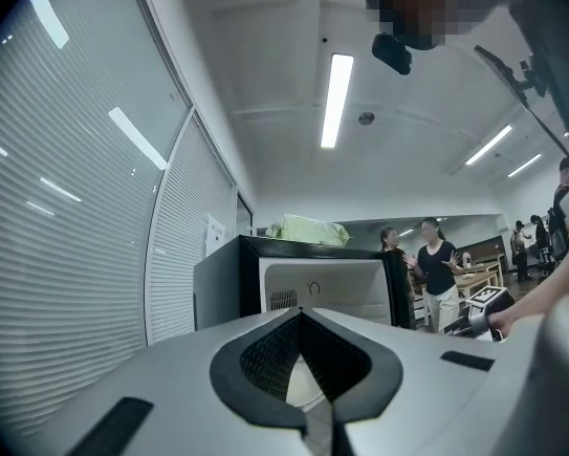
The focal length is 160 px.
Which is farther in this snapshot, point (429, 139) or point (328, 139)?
point (429, 139)

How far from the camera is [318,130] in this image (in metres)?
2.501

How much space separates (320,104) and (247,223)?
2.266m

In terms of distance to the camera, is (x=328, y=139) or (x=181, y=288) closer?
(x=181, y=288)

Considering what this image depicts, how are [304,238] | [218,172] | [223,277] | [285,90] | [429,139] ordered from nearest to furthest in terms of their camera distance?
1. [223,277]
2. [304,238]
3. [218,172]
4. [285,90]
5. [429,139]

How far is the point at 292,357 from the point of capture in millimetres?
90

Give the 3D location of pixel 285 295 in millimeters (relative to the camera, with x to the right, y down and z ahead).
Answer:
(1, 183, 413)

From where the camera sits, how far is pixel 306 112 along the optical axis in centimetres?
220.6

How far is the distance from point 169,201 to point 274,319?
3.322ft

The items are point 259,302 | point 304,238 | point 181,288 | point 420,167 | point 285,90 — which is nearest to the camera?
point 259,302

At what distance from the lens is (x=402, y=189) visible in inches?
113.00

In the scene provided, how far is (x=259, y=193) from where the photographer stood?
10.282ft

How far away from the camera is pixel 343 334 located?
68mm

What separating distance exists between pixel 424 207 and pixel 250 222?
3.688 m

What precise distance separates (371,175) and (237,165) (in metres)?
2.676

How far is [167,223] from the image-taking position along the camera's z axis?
79.5cm

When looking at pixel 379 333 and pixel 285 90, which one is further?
pixel 285 90

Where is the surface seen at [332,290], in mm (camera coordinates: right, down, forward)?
(157, 208, 486)

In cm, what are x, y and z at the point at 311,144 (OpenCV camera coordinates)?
(49.4, -159.0, 277.5)

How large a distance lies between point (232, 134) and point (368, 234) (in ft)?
10.659

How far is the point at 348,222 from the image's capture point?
2.891 meters

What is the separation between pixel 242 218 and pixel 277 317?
2470mm

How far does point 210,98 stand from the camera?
1.244 m
